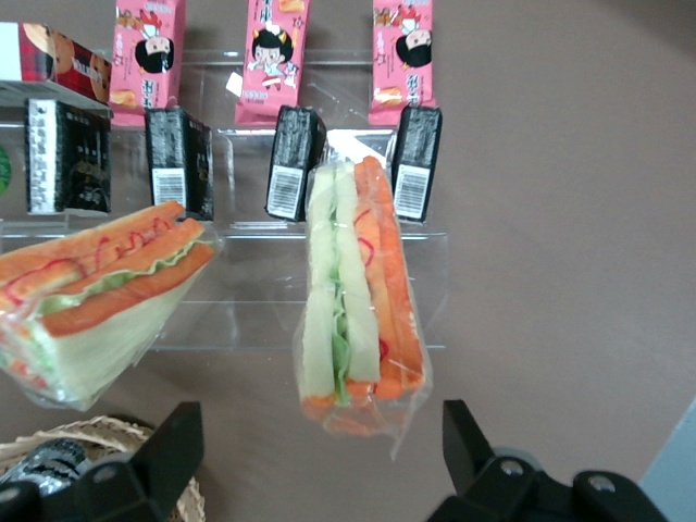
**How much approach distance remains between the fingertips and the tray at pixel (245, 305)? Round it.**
Roughly 26cm.

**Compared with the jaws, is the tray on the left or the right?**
Left, judging by the image.

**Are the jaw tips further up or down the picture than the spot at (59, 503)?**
The jaw tips are further up in the picture.

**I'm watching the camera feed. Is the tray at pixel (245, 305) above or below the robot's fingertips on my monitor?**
The tray at pixel (245, 305) appears above the robot's fingertips in the frame.

